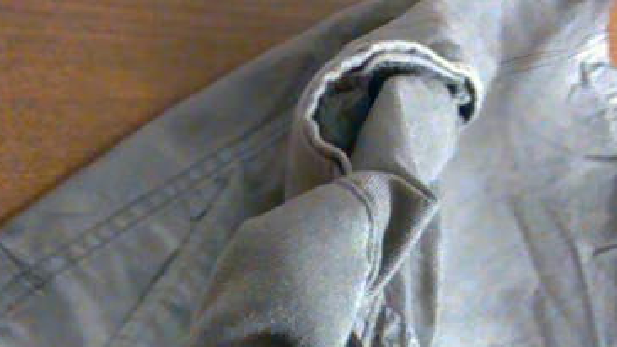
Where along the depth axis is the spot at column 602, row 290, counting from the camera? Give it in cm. 35.1cm.
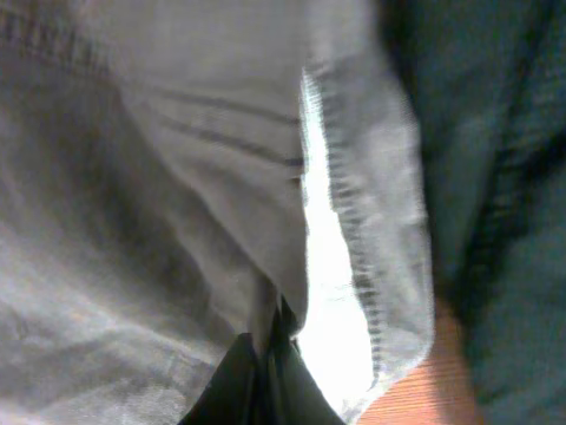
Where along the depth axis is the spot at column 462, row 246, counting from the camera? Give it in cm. 12.0cm.
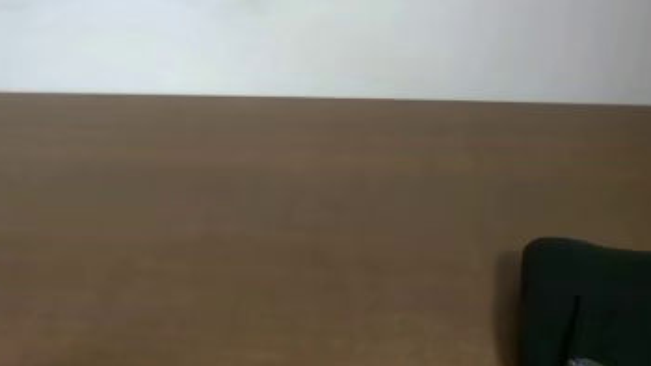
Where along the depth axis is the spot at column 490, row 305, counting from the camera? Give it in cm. 37.1cm.
